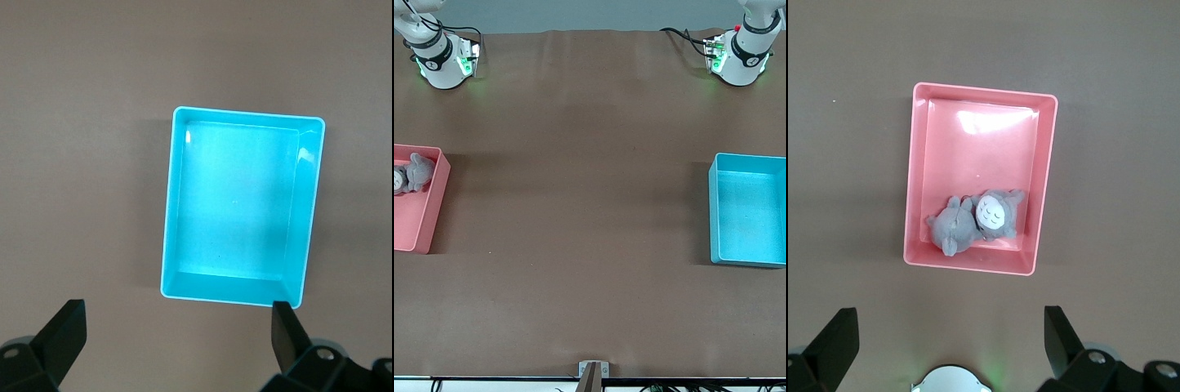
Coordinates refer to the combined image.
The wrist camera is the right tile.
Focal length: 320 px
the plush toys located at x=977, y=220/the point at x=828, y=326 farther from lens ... the plush toys located at x=977, y=220
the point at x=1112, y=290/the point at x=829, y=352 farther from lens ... the point at x=1112, y=290
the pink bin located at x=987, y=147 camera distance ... 63.6cm
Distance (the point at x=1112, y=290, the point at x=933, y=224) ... 41.7cm
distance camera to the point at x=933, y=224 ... 61.5cm
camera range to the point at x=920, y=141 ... 59.6cm
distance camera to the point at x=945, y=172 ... 64.5cm
